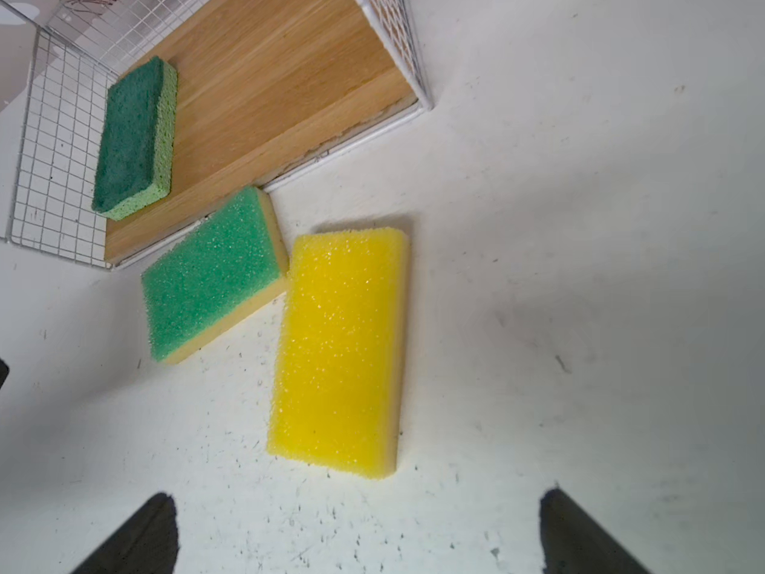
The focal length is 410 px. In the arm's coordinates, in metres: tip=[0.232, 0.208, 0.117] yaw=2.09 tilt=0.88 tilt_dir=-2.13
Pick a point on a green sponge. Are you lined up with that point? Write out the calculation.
Green sponge: pixel (221, 275)
Going straight down, the gripper lands at: (473, 458)
Offset right in the picture ≈ -0.151 m
Offset up in the picture ≈ 0.099 m
Picture right, in the arm's axes = (cos(yaw), sin(yaw)) = (cos(2.09), sin(2.09)) = (-0.496, 0.868)
Picture up, in the arm's axes = (-sin(yaw), cos(yaw)) = (-0.868, -0.496)
Move = offset right · picture right + offset up · picture up = -0.151 · (-0.496, 0.868) + 0.099 · (-0.868, -0.496) = (-0.011, -0.180) m
Target = tip + move = (0.232, 0.208) + (-0.011, -0.180) = (0.221, 0.028) m
Length of the move = √((-0.011)² + (-0.180)²) = 0.180 m
Lined up (within 0.02 m)? 0.180 ≥ 0.02, so no
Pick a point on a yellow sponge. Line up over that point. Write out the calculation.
Yellow sponge: pixel (341, 340)
Going straight down, the gripper lands at: (473, 458)
Offset right in the picture ≈ -0.058 m
Offset up in the picture ≈ 0.053 m
Picture right, in the arm's axes = (cos(yaw), sin(yaw)) = (cos(2.09), sin(2.09)) = (-0.496, 0.868)
Picture up, in the arm's axes = (-sin(yaw), cos(yaw)) = (-0.868, -0.496)
Move = offset right · picture right + offset up · picture up = -0.058 · (-0.496, 0.868) + 0.053 · (-0.868, -0.496) = (-0.017, -0.077) m
Target = tip + move = (0.232, 0.208) + (-0.017, -0.077) = (0.215, 0.131) m
Length of the move = √((-0.017)² + (-0.077)²) = 0.079 m
Lined up before the move (within 0.02 m)? 0.079 ≥ 0.02, so no
